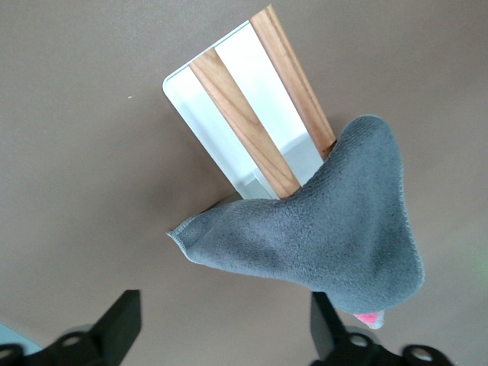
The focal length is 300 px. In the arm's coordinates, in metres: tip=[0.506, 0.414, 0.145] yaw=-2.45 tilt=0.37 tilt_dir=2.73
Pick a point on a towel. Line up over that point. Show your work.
Towel: pixel (320, 237)
Where the gripper would land: (217, 237)
Offset right in the picture ≈ 0.057 m
Offset up in the picture ≈ 0.025 m
Picture right, in the arm's axes = (cos(yaw), sin(yaw)) = (cos(-2.45), sin(-2.45)) = (-0.770, -0.638)
Picture up, in the arm's axes = (-sin(yaw), cos(yaw)) = (0.638, -0.770)
Move = offset right × picture right + offset up × picture up = 0.057 × (-0.770, -0.638) + 0.025 × (0.638, -0.770) = (-0.028, -0.056) m
Target = tip + move = (0.506, 0.414) + (-0.028, -0.056) = (0.478, 0.358) m
Length of the move = √((-0.028)² + (-0.056)²) = 0.063 m
Lined up already (within 0.02 m)? 0.063 ≥ 0.02, so no
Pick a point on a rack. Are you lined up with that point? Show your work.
Rack: pixel (229, 106)
Where the gripper would land: (217, 237)
Offset right in the picture ≈ 0.008 m
Offset up in the picture ≈ 0.100 m
Picture right, in the arm's axes = (cos(yaw), sin(yaw)) = (cos(-2.45), sin(-2.45)) = (-0.770, -0.638)
Picture up, in the arm's axes = (-sin(yaw), cos(yaw)) = (0.638, -0.770)
Move = offset right × picture right + offset up × picture up = 0.008 × (-0.770, -0.638) + 0.100 × (0.638, -0.770) = (0.058, -0.082) m
Target = tip + move = (0.506, 0.414) + (0.058, -0.082) = (0.564, 0.332) m
Length of the move = √(0.058² + (-0.082)²) = 0.100 m
Lined up (within 0.02 m)? 0.100 ≥ 0.02, so no
